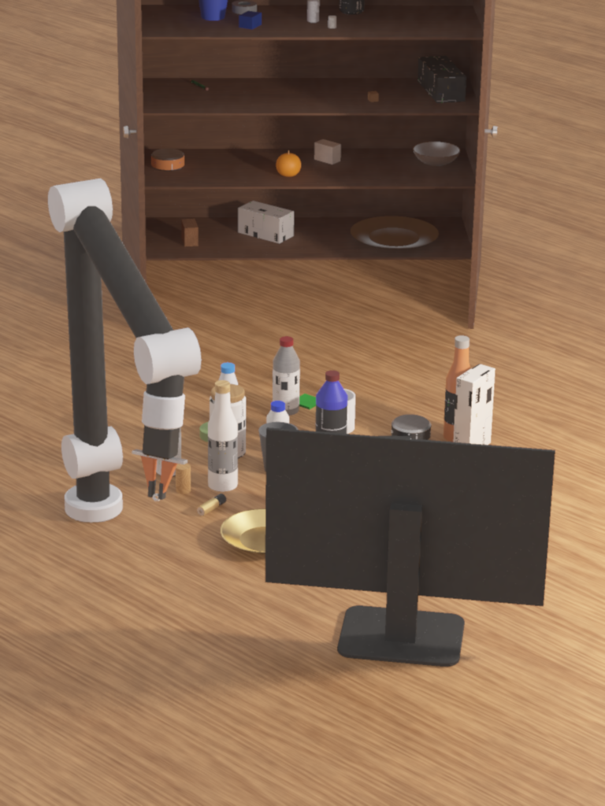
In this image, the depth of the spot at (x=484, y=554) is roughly 3.75 m.
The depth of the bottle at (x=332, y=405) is 4.45 m.
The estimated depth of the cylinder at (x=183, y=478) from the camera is 4.31 m.
